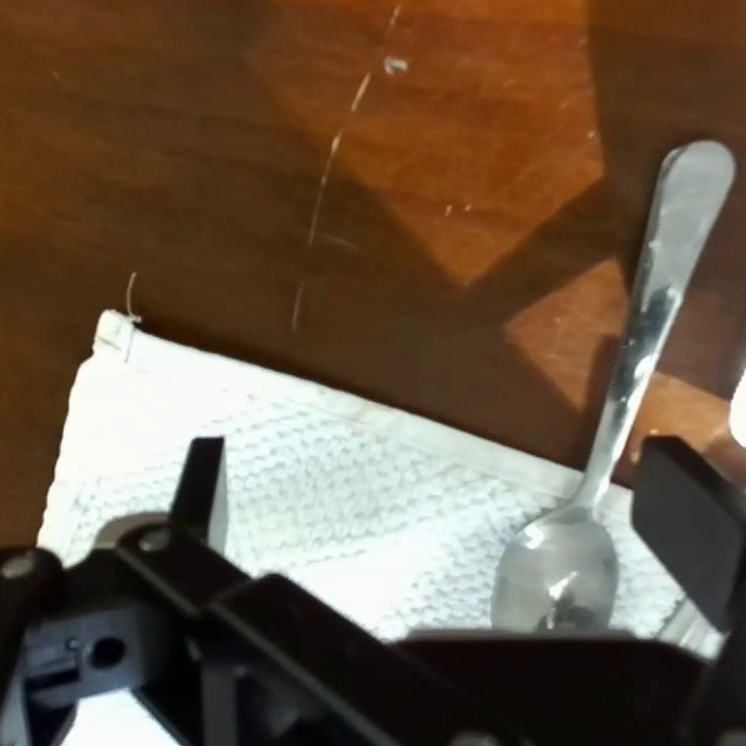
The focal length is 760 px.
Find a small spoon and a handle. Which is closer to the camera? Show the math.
Small spoon: at (555, 589), depth ≈ 19.0 cm
Handle: at (697, 169), depth ≈ 15.2 cm
Compare the depths: 15.2 < 19.0
Closer to the camera: handle
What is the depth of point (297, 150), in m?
0.167
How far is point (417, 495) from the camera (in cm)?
19.6
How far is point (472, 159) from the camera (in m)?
0.161
